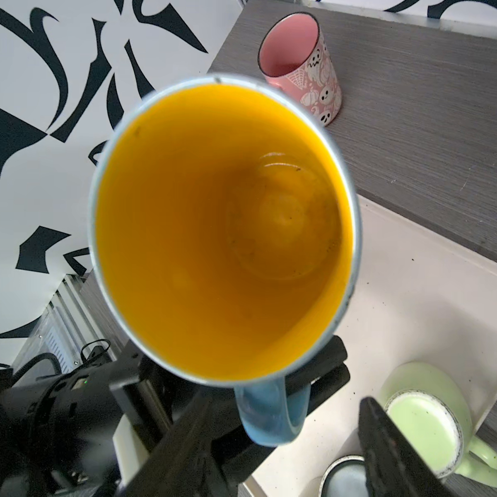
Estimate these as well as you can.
pointing at the pink ghost mug at (x=306, y=78): required horizontal and vertical move
[A] right by 2.9 cm / down by 11.2 cm [B] right by 2.9 cm / up by 11.2 cm [C] left by 2.9 cm / down by 11.2 cm [D] left by 2.9 cm / up by 11.2 cm
B
If the gripper moves 19 cm in the direction it points, is it still short of the pink ghost mug at (x=306, y=78), or not?
[A] No [B] Yes
B
